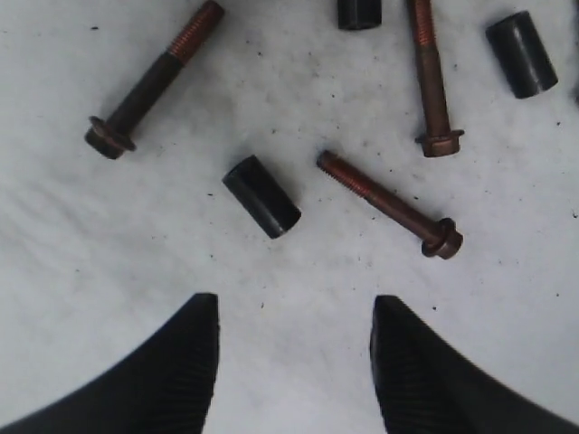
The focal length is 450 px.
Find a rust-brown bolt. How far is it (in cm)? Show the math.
Location: (391, 204)
Opposite edges: (346, 160), (456, 252)
Size in the image = √((456 - 346)² + (252 - 160)²) = 143 px
Actual size ≈ 6.3 cm
Depth = focal length · actual size / size in the image = 450 · 6.3 / 143 = 19.8 cm
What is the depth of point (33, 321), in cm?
19.9
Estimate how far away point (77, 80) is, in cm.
17.9
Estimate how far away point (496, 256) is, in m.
0.22
